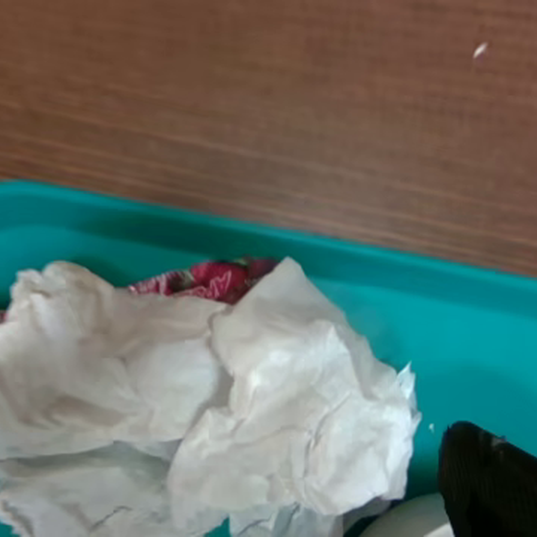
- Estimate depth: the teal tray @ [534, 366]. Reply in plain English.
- 198 millimeters, roughly.
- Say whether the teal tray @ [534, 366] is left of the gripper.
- No
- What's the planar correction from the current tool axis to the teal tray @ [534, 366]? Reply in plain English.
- You'd move 134 millimeters right and 50 millimeters down.
